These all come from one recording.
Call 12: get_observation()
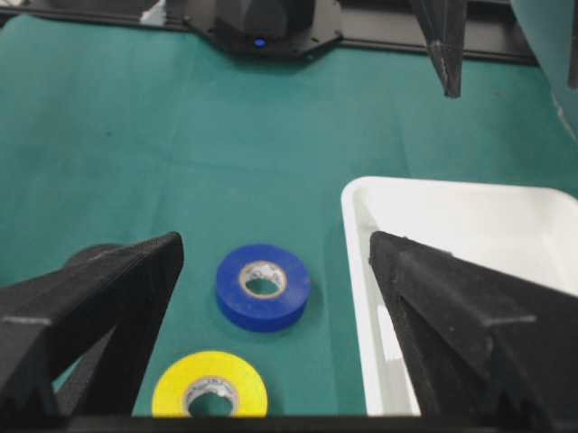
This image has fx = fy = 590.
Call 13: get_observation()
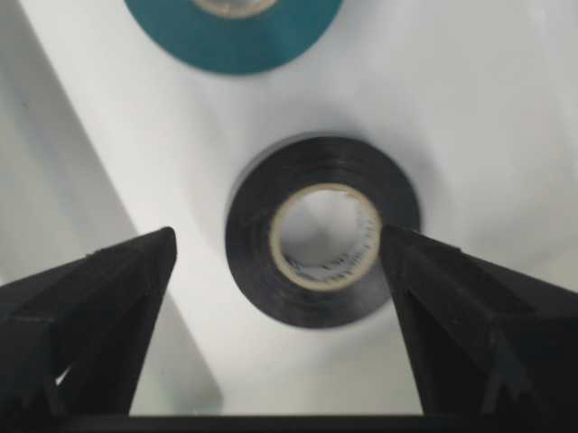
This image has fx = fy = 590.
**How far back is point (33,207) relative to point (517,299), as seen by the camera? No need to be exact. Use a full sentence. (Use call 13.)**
Taking point (517,299) as the reference, point (33,207) is farther away by 0.09 m.

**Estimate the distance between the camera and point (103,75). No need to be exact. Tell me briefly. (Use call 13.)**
The picture puts point (103,75) at a depth of 0.19 m.

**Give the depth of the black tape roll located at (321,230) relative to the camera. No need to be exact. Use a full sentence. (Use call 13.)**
In camera coordinates, the black tape roll located at (321,230) has a depth of 0.20 m.

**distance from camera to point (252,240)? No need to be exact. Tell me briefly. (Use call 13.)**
From the lens, point (252,240) is about 0.19 m away.

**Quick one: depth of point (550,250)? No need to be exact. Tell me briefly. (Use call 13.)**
In camera coordinates, point (550,250) has a depth of 0.22 m.

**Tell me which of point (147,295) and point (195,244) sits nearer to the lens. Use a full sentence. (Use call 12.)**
Between point (147,295) and point (195,244), the one that comes first in depth is point (147,295).

